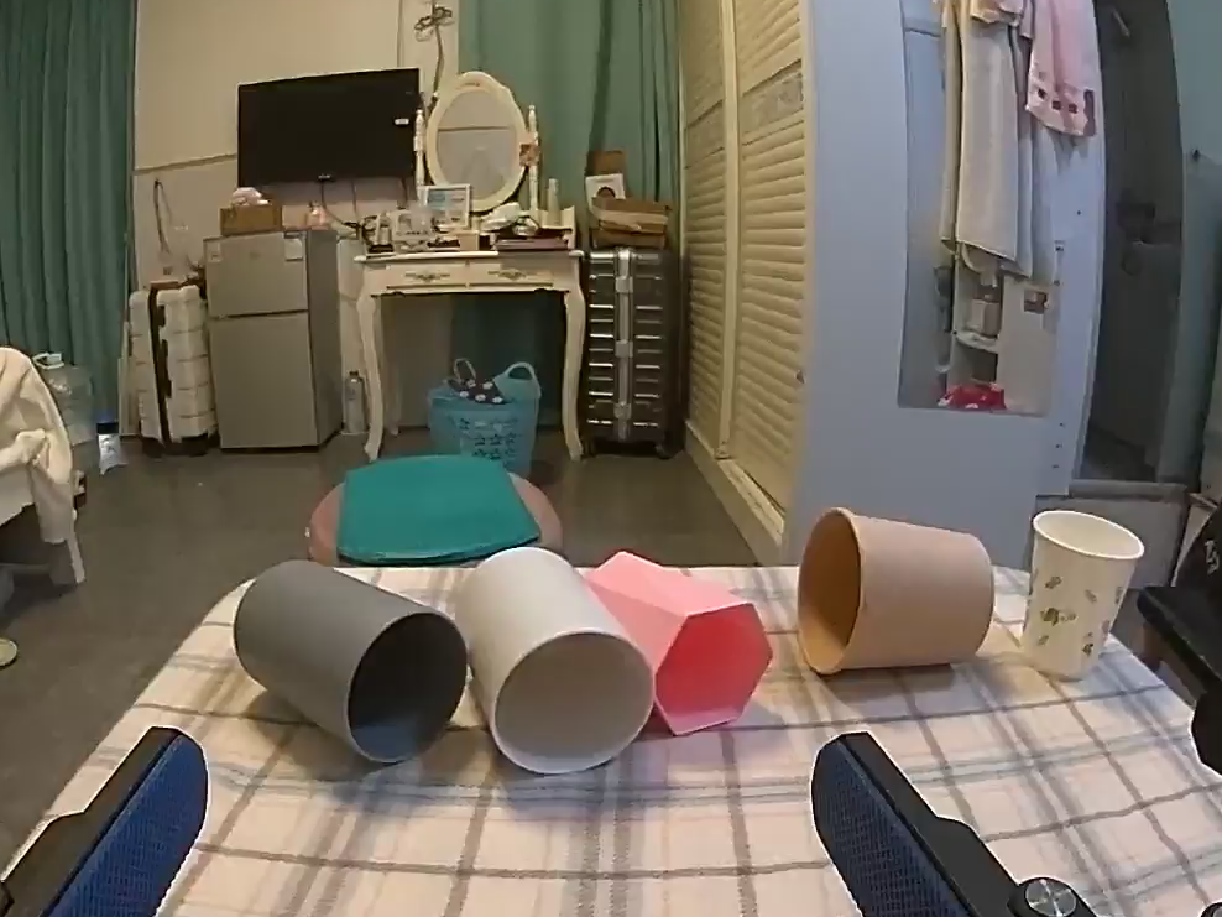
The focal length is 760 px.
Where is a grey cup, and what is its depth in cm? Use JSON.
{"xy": [350, 660], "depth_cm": 29.8}
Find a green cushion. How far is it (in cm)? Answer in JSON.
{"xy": [435, 511], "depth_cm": 75.3}
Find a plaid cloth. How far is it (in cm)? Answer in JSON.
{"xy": [596, 912], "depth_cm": 24.1}
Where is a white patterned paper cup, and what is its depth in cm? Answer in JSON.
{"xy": [1079, 592], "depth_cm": 32.5}
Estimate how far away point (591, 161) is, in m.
2.602
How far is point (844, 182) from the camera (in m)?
1.216
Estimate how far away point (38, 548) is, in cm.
158.5
